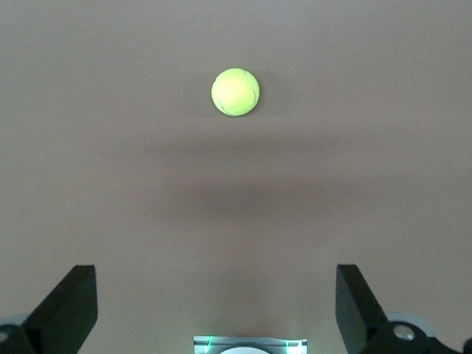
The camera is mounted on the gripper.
* **jaw tip to the small fuzzy yellow-green tennis ball at [234, 90] distance (centimeters):** 40.2
